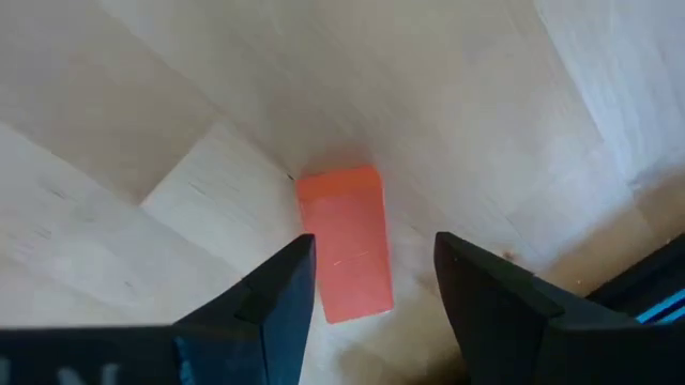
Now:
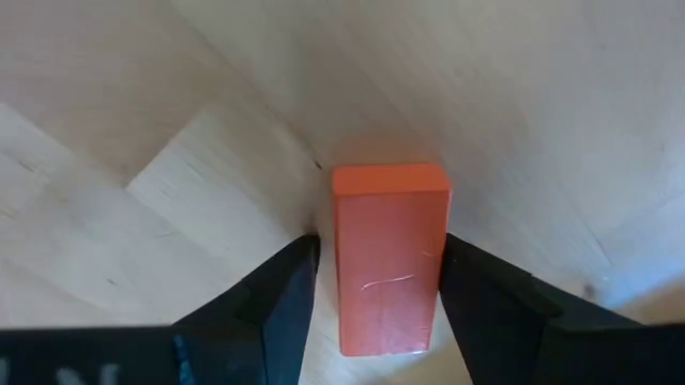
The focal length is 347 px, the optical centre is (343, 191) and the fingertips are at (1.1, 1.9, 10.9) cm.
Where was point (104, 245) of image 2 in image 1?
[122, 253]
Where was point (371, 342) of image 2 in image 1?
[348, 309]
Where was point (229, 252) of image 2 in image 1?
[227, 252]
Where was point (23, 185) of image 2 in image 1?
[55, 210]
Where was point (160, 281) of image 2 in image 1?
[168, 280]
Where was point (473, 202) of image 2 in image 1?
[405, 192]
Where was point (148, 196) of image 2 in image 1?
[158, 212]
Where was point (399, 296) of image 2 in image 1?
[362, 269]
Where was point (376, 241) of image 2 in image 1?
[336, 229]
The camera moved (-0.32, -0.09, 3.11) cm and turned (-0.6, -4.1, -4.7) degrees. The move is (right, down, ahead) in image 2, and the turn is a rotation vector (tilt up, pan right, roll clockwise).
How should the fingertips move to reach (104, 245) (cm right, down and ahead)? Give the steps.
In image 1: (122, 253)
Lens distortion: small
With the camera's turn undone = (122, 253) rotated by (0.6, 4.1, 4.7) degrees = (152, 230)
Disparity in x = 152 - 104 = 48 px
Pixels from centre = 152 - 343 = -191 px
Depth = (focal length × move right - pixels from centre × move ahead) / disparity = (347 × (-0.32) - (-191) × 3.11) / 48 = (-111.04 - (-594.01)) / 48 = 482.97 / 48 = 10.1 cm
Right of the camera = (x - centre x) × depth / focal length = (104 - 343) × 10.1 / 347 = -7.0 cm
Down from the camera = (y - centre y) × depth / focal length = (245 - 191) × 10.1 / 347 = 1.6 cm
From the fingertips = (right, down, depth) - fingertips = (-7.0, 1.6, 10.1) - (1.1, 1.9, 10.9) = (-8.1, -0.3, -0.8) cm
If I closed now, would that point be between the fingertips? no
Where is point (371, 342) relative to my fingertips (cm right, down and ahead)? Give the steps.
In image 1: (348, 309)
Lens distortion: small
With the camera's turn undone = (348, 309) rotated by (0.6, 4.1, 4.7) degrees = (363, 306)
Disparity in y = 306 - 342 = -36 px
Pixels from centre = 306 - 191 = 115 px
Depth = (focal length × move down - pixels from centre × move ahead) / disparity = (347 × (-0.09) - 115 × 3.11) / (-36) = (-31.23 - 357.65) / (-36) = -388.88 / (-36) = 10.8 cm
Right of the camera = (x - centre x) × depth / focal length = (371 - 343) × 10.8 / 347 = 0.9 cm
Down from the camera = (y - centre y) × depth / focal length = (342 - 191) × 10.8 / 347 = 4.7 cm
From the fingertips = (right, down, depth) - fingertips = (0.9, 4.7, 10.8) - (1.1, 1.9, 10.9) = (-0.2, 2.8, -0.1) cm
If I closed now, would that point be between the fingertips? no
